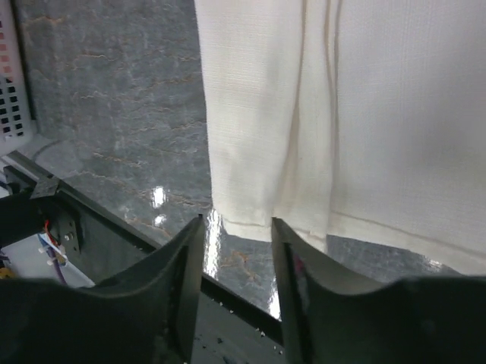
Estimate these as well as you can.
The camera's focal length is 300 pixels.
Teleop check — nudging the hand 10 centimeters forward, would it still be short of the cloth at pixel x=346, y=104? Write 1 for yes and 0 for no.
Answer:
0
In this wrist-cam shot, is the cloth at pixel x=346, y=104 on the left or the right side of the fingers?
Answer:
right
